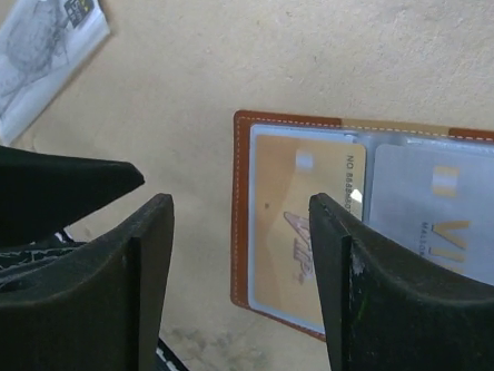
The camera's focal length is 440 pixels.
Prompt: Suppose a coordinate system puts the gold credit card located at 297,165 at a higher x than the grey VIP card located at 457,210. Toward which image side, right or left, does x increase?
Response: left

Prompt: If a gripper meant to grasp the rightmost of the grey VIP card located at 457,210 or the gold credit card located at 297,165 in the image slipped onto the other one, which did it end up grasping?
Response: the gold credit card

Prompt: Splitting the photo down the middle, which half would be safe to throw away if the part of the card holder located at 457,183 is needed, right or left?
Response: left

